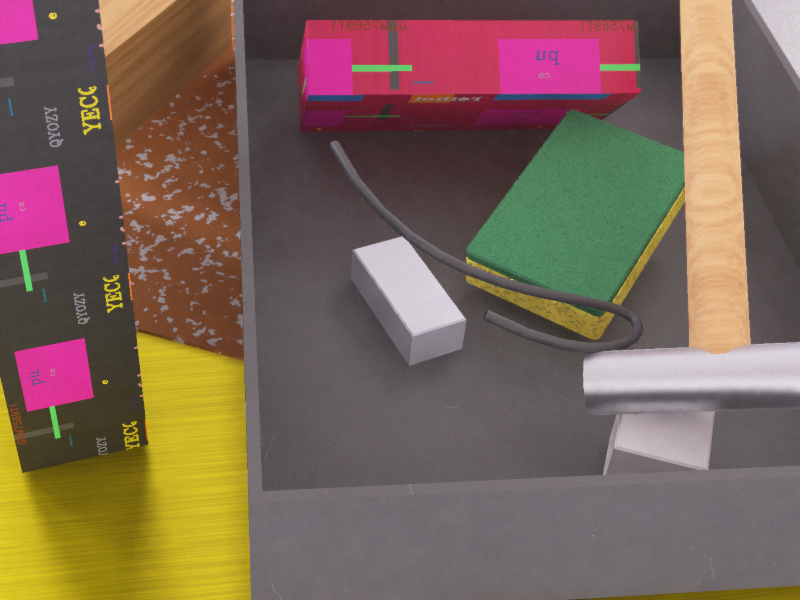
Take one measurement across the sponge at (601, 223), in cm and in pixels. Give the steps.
Physical size ≈ 7.7 cm
Opposite edges: (521, 174), (650, 254)
Size in the image = √((650 − 521)² + (254 − 174)²) = 152 px
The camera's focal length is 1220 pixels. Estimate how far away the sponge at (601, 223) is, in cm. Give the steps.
Distance from the camera = focal length × physical size / size in the image = 1220 × 7.7 / 152 = 61.8 cm
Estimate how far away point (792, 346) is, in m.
0.49
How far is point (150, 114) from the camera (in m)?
0.71
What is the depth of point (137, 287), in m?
0.61
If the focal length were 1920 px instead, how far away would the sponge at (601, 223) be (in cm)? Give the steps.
Distance from the camera = focal length × physical size / size in the image = 1920 × 7.7 / 152 = 97.3 cm
